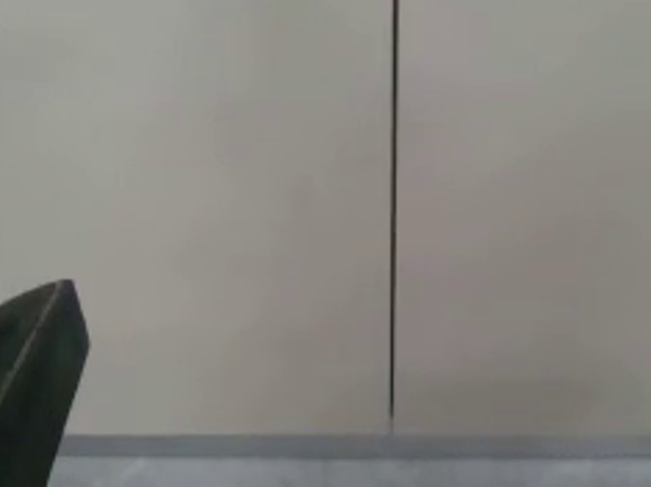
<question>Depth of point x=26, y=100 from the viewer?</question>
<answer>49cm</answer>
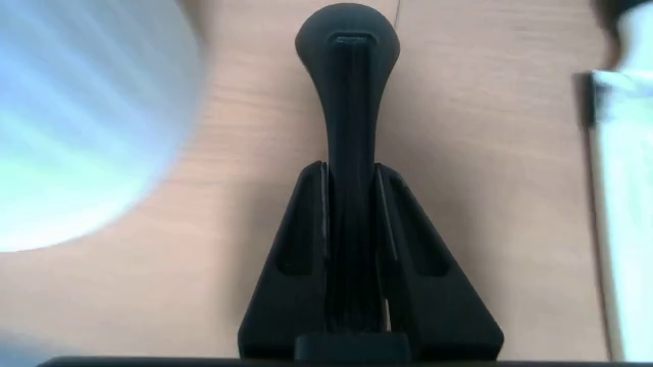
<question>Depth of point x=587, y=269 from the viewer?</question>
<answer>15cm</answer>
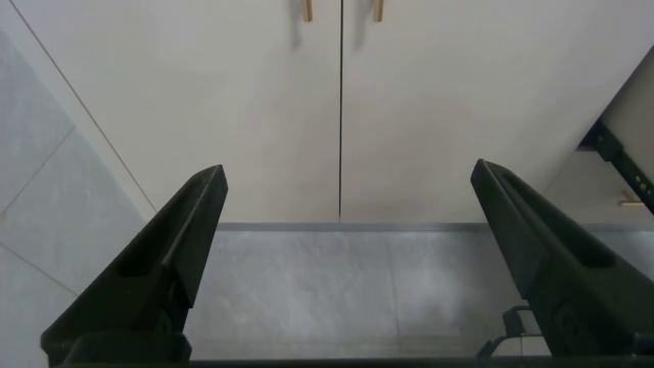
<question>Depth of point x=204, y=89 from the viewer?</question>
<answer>46cm</answer>
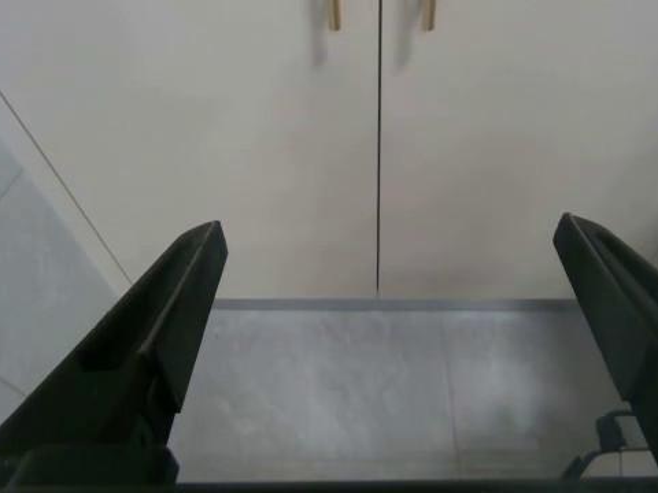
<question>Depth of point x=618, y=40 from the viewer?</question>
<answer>39cm</answer>
